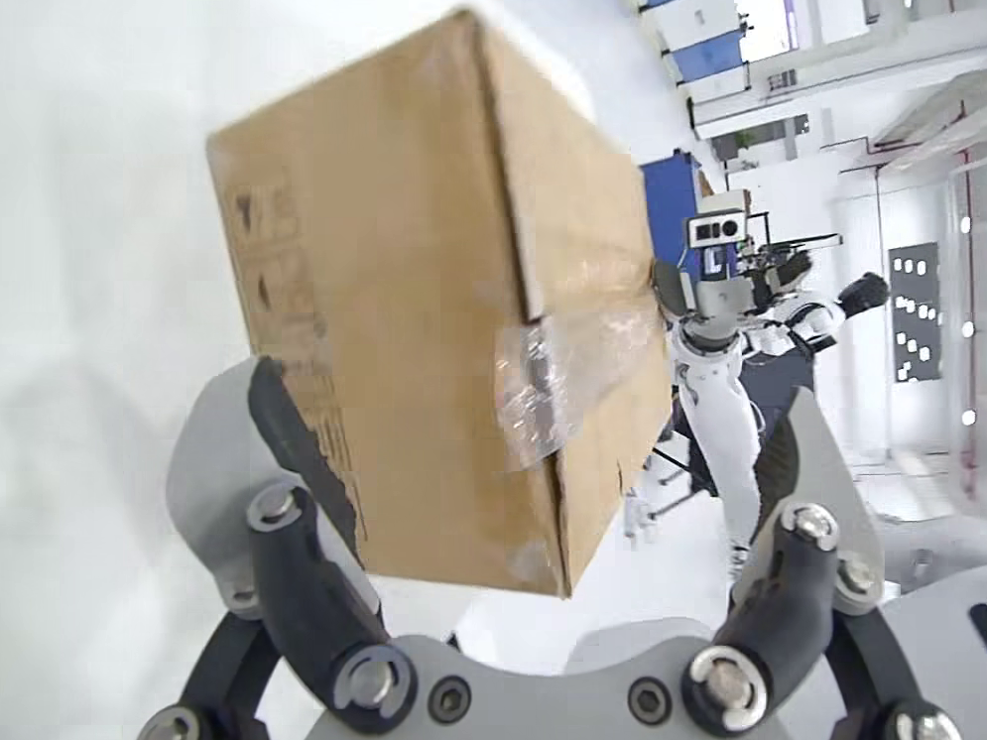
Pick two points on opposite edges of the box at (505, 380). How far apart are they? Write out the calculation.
Physical size ≈ 23.8 cm
Edges: (348, 65), (593, 554)
Apparent size = √((593 - 348)² + (554 - 65)²) = 547 px
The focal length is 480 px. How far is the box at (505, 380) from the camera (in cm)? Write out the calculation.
Distance = focal length · physical size / apparent size = 480 · 23.8 / 547 = 20.9 cm
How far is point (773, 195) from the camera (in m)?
6.776
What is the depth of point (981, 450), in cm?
608.7
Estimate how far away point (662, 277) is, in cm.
44.0
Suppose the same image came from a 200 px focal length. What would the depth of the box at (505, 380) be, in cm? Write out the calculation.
Distance = focal length · physical size / apparent size = 200 · 23.8 / 547 = 8.7 cm
